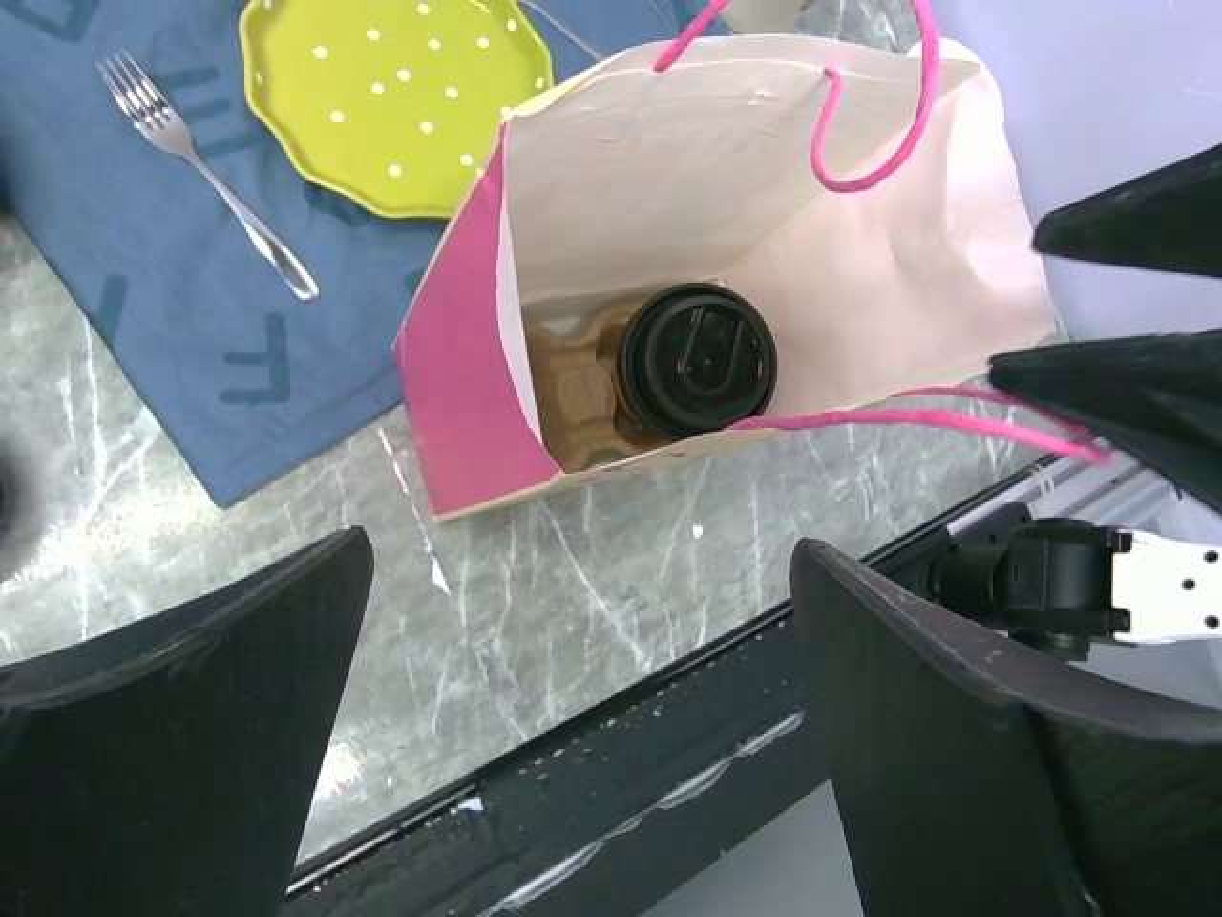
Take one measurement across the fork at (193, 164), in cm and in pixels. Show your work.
Physical size ≈ 17.3 cm
Endpoints: (106, 59), (305, 301)
Apparent size = √((305 - 106)² + (301 - 59)²) = 313 px
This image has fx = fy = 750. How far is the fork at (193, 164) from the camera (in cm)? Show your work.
Depth = focal length × physical size / apparent size = 750 × 17.3 / 313 = 41.5 cm
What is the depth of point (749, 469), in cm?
54.4
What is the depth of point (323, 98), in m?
0.462
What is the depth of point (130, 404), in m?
0.411
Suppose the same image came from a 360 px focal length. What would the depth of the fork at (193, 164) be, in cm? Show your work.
Depth = focal length × physical size / apparent size = 360 × 17.3 / 313 = 19.9 cm
